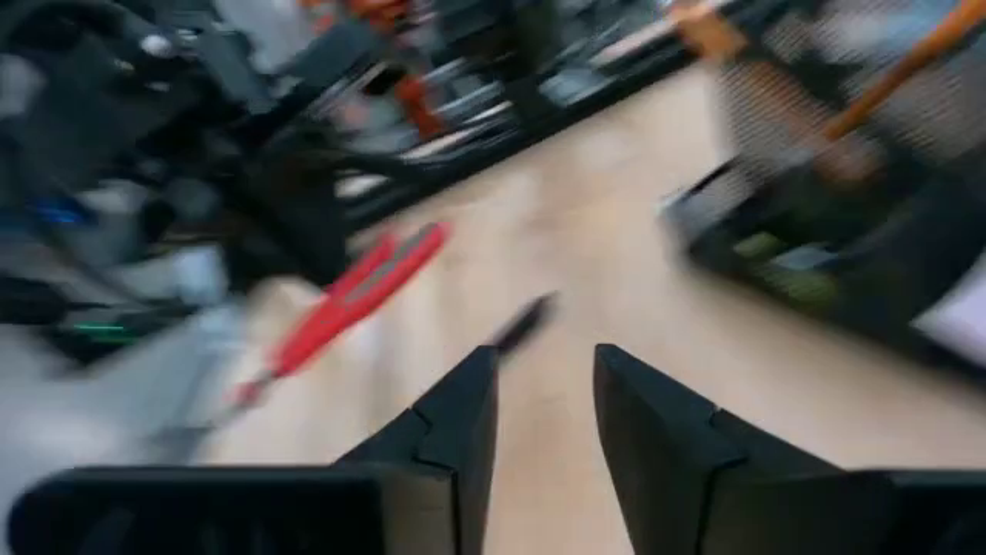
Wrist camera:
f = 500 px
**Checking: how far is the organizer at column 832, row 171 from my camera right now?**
approx. 22.7 cm

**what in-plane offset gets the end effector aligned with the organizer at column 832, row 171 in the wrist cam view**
14.4 cm to the right, 2.3 cm up

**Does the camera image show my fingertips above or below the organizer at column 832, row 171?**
below

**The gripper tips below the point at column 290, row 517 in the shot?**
no

